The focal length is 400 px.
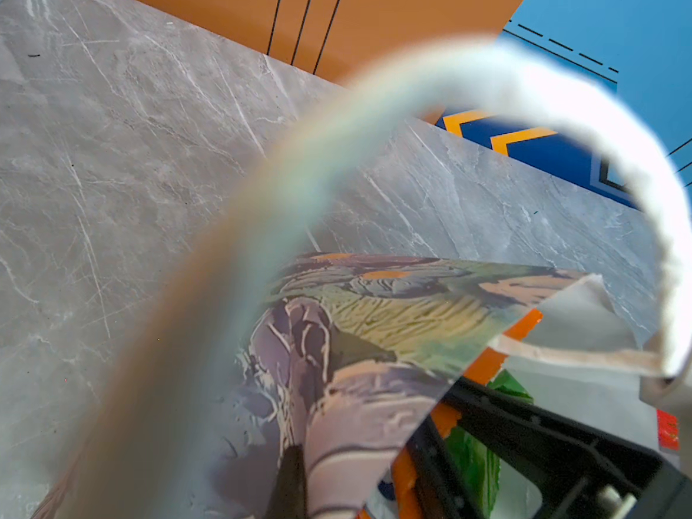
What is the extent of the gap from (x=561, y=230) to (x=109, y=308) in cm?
58.7

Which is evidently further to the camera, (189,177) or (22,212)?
(189,177)

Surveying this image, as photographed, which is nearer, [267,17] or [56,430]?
[56,430]

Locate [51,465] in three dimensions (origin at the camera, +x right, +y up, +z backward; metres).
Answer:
(-0.216, -0.140, -0.277)

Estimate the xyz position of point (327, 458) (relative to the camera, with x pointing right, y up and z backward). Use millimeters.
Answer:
(-4, -36, -79)

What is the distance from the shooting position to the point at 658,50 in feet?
1.721

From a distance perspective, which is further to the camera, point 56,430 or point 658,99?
point 658,99

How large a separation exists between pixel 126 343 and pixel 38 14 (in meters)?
0.402

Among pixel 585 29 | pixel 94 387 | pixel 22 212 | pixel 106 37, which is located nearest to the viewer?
pixel 94 387

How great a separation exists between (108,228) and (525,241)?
0.511 metres

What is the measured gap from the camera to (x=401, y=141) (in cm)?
56.8

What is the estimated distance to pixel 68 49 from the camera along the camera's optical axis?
1.406 feet

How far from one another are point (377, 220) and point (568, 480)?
0.377 meters

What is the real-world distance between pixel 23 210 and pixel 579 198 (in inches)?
28.79

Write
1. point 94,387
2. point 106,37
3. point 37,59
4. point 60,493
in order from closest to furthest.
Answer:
point 60,493, point 94,387, point 37,59, point 106,37

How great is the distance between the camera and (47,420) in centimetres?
28.6

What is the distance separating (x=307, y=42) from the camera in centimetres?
54.9

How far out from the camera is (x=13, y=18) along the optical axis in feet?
1.374

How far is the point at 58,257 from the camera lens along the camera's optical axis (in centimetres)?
33.5

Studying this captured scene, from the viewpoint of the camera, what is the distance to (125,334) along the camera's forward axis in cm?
33.0

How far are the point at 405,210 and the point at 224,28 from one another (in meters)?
0.355

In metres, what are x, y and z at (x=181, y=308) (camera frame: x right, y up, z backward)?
(-0.154, -0.042, -0.357)

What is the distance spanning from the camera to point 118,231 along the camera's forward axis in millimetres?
365
